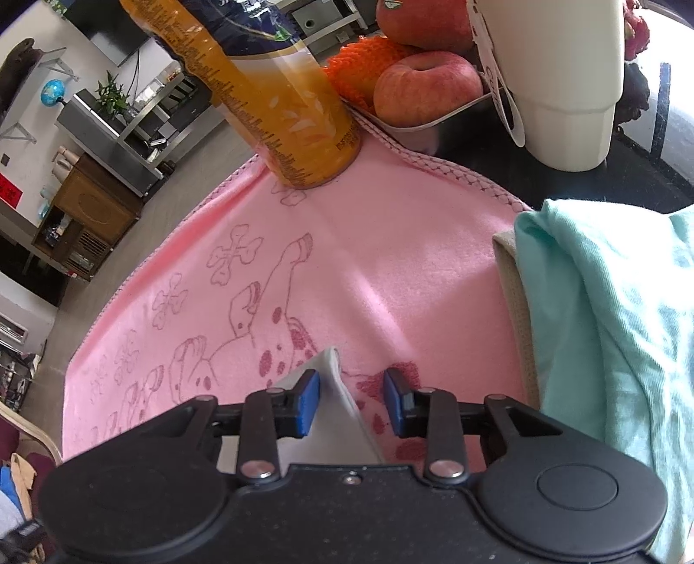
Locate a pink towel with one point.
(391, 252)
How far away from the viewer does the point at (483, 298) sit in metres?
It's roughly 0.147 meters from the lens.
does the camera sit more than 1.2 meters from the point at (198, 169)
Yes.
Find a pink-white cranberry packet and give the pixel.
No pink-white cranberry packet in view, so I can't say.
